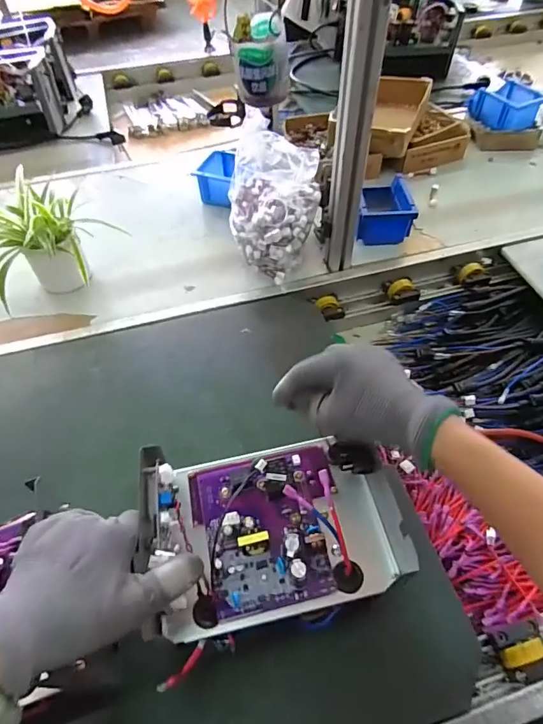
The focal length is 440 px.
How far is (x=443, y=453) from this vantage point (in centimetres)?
33.1

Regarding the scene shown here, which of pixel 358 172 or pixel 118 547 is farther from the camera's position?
pixel 358 172

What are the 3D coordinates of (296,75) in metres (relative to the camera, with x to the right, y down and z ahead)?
(0.078, -0.892, 1.385)

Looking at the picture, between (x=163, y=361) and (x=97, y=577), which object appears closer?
(x=97, y=577)

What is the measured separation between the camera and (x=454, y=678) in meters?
0.435

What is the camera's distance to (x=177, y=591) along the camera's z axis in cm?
30.6

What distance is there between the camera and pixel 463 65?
4.375 ft

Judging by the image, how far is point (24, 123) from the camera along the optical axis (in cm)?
116.5

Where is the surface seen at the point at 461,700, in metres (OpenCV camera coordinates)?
(0.182, 0.324, 0.427)

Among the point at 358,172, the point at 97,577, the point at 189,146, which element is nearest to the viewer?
the point at 97,577

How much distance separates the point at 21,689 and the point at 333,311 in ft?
2.146

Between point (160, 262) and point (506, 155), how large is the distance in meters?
0.852

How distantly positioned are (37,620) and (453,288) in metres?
0.801

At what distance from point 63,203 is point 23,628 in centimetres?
71.1

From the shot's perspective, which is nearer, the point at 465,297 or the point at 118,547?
the point at 118,547

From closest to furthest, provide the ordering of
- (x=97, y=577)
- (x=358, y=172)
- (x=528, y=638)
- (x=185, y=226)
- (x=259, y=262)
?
(x=97, y=577) → (x=528, y=638) → (x=358, y=172) → (x=259, y=262) → (x=185, y=226)

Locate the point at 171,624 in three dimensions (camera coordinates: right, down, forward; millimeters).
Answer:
(-82, 216, 366)

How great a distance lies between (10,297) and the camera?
2.503ft

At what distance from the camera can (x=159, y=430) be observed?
0.626 m

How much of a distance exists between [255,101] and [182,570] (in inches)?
19.34

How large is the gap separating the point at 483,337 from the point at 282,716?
0.626 metres

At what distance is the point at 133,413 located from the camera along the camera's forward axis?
64.8 cm

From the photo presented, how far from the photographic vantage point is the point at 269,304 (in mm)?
771
